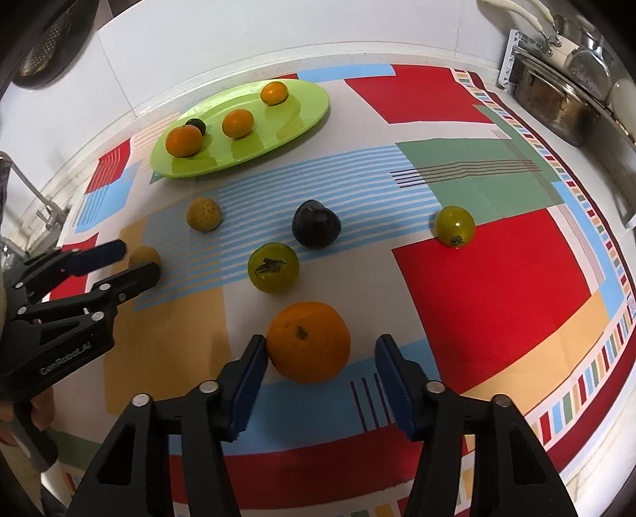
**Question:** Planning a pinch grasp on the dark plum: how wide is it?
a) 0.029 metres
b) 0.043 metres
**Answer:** a

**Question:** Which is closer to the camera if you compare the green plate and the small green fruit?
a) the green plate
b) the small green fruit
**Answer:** b

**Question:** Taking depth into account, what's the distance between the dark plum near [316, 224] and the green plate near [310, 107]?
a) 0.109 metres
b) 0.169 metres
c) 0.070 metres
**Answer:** b

